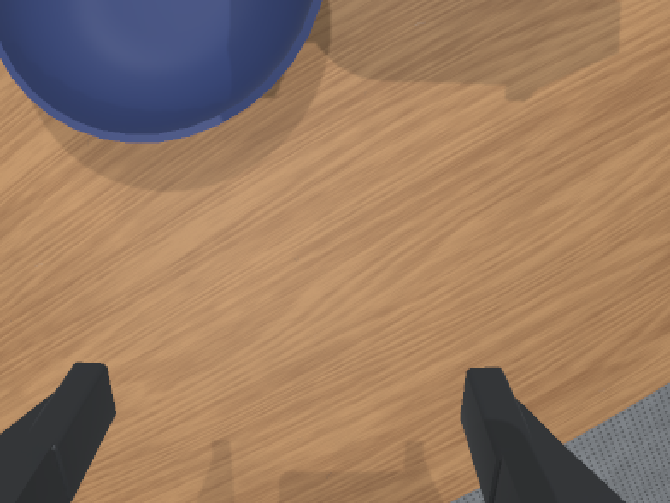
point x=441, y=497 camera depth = 12.0 inches.
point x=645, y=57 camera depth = 9.3 inches.
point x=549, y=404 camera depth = 11.3 inches.
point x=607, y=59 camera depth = 9.3 inches.
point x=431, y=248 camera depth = 10.3 inches.
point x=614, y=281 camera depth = 10.5 inches.
